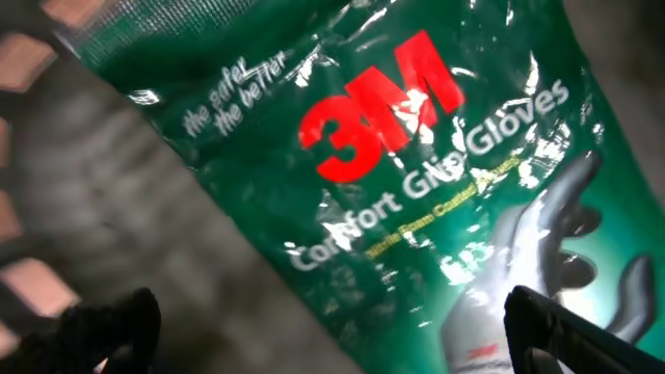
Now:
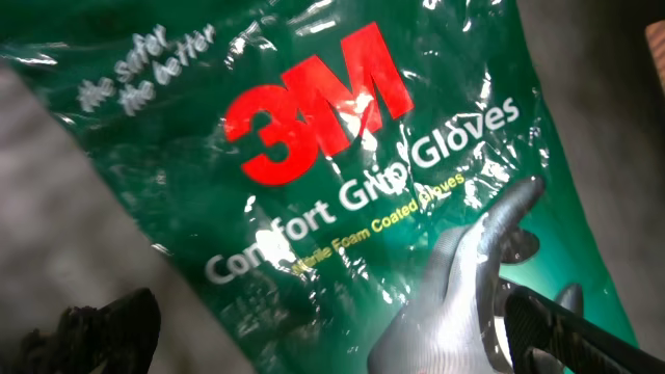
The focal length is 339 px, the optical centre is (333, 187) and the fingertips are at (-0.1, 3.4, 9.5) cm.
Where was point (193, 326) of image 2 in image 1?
[283, 309]
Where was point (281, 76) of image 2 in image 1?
[344, 87]
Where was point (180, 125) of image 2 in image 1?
[263, 138]
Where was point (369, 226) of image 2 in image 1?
[432, 212]
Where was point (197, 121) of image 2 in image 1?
[277, 133]
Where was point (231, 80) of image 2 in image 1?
[302, 96]
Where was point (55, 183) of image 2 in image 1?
[168, 196]
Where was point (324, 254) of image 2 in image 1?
[393, 239]
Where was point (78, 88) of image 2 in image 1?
[183, 117]
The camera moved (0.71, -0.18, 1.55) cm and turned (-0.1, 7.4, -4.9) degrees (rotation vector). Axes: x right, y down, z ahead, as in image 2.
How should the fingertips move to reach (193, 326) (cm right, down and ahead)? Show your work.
Match in image 1: (283, 309)
Lens distortion: small
With the camera's turn undone = (283, 309) rotated by (0.1, -7.4, 4.9) degrees = (227, 305)
Disparity in x = 227 − 193 = 34 px
Pixels from centre = 227 − 333 = -106 px
Depth = (focal length × move right − pixels from centre × move ahead) / disparity = (339 × 0.71 − (-106) × 1.55) / 34 = (240.69 − (-164.3)) / 34 = 404.99 / 34 = 11.9 cm
Right of the camera = (x − centre x) × depth / focal length = (193 − 333) × 11.9 / 339 = -4.9 cm
Down from the camera = (y − centre y) × depth / focal length = (326 − 187) × 11.9 / 339 = 4.9 cm
Offset = (right, down, depth) − fingertips = (-4.9, 4.9, 11.9) − (-0.1, 3.4, 9.5) = (-4.8, 1.5, 2.4) cm
Between the fingers? no
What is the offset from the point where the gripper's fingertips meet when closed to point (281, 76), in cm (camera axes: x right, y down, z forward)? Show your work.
Match in image 1: (344, 87)
Lens distortion: small
With the camera's turn undone = (344, 87) rotated by (0.1, -7.4, 4.9) degrees = (309, 86)
Disparity in x = 309 − 281 = 28 px
Pixels from centre = 309 − 333 = -24 px
Depth = (focal length × move right − pixels from centre × move ahead) / disparity = (339 × 0.71 − (-24) × 1.55) / 28 = (240.69 − (-37.2)) / 28 = 277.89 / 28 = 9.9 cm
Right of the camera = (x − centre x) × depth / focal length = (281 − 333) × 9.9 / 339 = -1.5 cm
Down from the camera = (y − centre y) × depth / focal length = (76 − 187) × 9.9 / 339 = -3.2 cm
Offset = (right, down, depth) − fingertips = (-1.5, -3.2, 9.9) − (-0.1, 3.4, 9.5) = (-1.4, -6.6, 0.4) cm
Between the fingers? no
